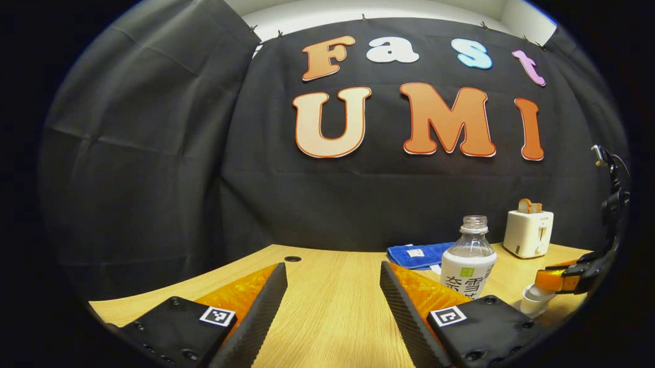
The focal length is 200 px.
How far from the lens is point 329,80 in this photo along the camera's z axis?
2.566ft

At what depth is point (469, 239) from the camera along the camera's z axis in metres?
0.165

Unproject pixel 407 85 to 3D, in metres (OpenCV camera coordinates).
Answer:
(0.326, -0.460, 0.674)

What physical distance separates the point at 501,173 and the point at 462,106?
35.2 cm

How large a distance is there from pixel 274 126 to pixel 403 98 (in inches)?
22.29

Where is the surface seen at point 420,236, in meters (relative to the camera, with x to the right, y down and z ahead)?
(0.340, 0.221, 0.655)

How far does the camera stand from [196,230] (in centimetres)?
67.7

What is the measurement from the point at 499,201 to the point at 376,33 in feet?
3.602

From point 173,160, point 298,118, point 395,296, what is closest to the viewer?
point 395,296

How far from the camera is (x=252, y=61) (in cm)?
92.8

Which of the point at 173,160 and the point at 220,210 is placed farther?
the point at 220,210

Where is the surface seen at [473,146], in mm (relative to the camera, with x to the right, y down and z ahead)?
(570, -167, 611)

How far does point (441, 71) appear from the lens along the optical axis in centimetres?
64.5

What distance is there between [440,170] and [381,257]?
0.420 metres

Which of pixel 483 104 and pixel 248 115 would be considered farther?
pixel 248 115

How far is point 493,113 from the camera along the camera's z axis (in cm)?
58.3

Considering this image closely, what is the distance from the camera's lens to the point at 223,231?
2.776 ft

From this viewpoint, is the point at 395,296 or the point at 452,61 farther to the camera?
the point at 452,61

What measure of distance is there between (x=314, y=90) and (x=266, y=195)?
0.566m

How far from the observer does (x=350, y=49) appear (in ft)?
2.532

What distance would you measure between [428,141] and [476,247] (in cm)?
59.7

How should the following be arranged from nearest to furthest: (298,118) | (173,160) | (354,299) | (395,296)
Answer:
1. (395,296)
2. (354,299)
3. (173,160)
4. (298,118)

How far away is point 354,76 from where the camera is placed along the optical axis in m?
0.751
